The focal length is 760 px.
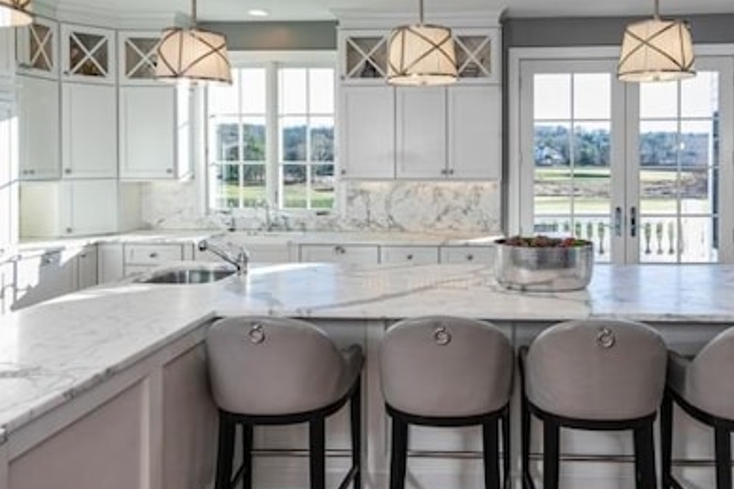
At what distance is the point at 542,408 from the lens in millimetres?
2456

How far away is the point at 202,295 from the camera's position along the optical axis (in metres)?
3.09

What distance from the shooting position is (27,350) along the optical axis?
213 centimetres

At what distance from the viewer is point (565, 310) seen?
265cm

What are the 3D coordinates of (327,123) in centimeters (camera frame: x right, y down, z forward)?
(-30, -95, 612)

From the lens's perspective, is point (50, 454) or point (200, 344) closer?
point (50, 454)

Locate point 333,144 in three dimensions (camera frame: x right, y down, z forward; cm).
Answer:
(-26, -78, 611)

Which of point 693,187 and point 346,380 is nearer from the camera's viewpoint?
point 346,380

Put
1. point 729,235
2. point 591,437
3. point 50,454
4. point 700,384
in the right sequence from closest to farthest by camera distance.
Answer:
point 50,454
point 700,384
point 591,437
point 729,235

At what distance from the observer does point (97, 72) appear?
5.87m

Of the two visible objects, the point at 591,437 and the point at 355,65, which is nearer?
the point at 591,437

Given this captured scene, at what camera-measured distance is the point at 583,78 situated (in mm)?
5639

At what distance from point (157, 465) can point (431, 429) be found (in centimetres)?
115

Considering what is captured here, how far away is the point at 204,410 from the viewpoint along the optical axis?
9.20ft

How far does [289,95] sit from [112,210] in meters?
1.61

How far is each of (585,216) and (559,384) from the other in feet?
11.5

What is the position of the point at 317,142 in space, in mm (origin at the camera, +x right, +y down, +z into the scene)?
(-377, -800, 6140)

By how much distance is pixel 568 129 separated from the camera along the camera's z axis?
5663 millimetres

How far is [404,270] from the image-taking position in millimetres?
3745

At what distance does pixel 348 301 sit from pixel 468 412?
0.68m

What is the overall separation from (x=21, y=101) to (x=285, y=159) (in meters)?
1.86

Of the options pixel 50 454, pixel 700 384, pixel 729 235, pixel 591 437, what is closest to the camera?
pixel 50 454

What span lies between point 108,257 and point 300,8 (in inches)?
88.5
